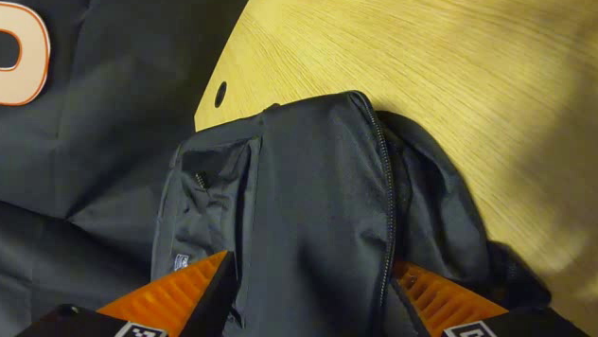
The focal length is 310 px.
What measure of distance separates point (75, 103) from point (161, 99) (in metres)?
0.248

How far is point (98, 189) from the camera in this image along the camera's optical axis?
846 mm

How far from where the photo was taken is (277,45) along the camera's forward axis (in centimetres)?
42.8

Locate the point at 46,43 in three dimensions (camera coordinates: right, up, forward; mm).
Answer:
(-575, 300, 448)

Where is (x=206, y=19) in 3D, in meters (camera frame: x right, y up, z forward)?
(-0.231, 0.415, 0.641)

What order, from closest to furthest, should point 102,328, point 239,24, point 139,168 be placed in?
point 102,328 → point 239,24 → point 139,168

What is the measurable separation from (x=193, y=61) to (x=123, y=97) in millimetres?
222

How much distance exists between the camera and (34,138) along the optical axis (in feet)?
1.992

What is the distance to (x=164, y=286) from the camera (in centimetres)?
10.8

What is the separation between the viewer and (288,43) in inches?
15.88

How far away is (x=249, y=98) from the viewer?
0.483 meters

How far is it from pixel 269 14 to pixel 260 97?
205 millimetres

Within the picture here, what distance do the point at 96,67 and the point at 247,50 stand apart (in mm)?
402

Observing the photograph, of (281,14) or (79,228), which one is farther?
(79,228)

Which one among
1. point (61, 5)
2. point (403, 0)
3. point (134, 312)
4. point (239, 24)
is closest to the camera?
point (134, 312)

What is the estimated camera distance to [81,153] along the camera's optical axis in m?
0.726

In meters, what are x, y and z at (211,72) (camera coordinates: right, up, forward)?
(-0.241, 0.295, 0.765)

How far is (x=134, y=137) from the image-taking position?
0.787 meters

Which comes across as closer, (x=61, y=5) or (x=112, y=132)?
(x=61, y=5)

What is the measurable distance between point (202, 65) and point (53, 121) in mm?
463

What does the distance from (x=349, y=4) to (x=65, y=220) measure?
3.692 feet

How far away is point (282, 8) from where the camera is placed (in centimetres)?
44.6

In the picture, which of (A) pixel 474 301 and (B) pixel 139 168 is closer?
(A) pixel 474 301
